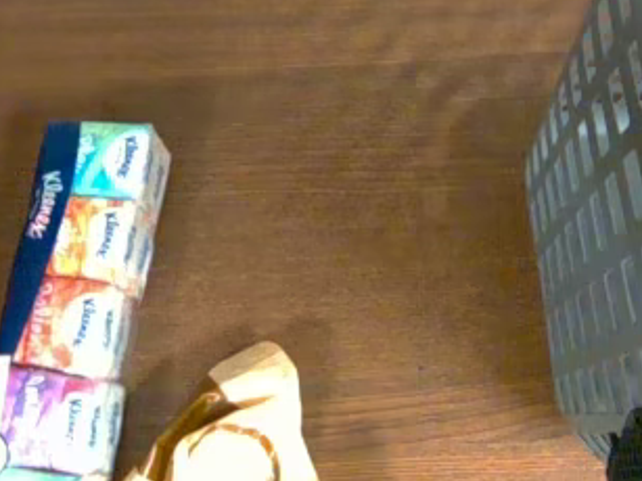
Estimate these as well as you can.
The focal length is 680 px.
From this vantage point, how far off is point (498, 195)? 48.4 cm.
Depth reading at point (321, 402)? 44.3 cm.
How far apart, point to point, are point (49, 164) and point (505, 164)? 31.3 cm.
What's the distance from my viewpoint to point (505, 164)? 49.1 cm.
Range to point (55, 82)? 51.0 cm.
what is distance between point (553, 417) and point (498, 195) 15.1 cm.
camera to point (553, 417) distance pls 44.0 cm.
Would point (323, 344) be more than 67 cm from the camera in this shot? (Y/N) N.
